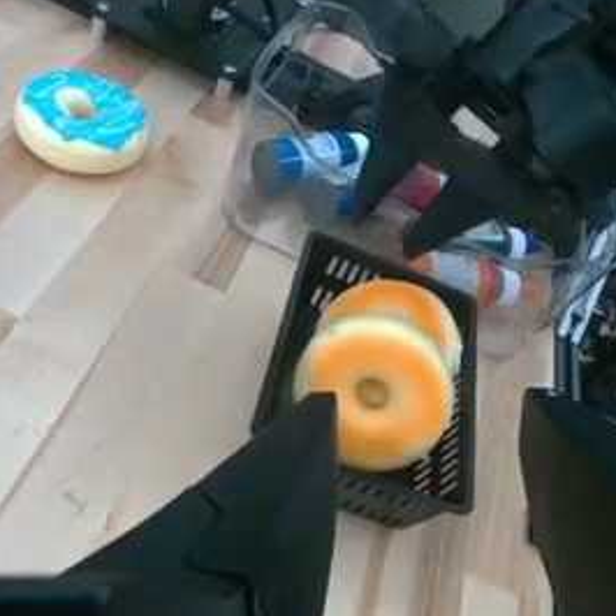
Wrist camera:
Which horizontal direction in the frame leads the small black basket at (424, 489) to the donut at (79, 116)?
Left.
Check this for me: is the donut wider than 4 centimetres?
Yep.
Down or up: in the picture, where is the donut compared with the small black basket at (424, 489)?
Up.
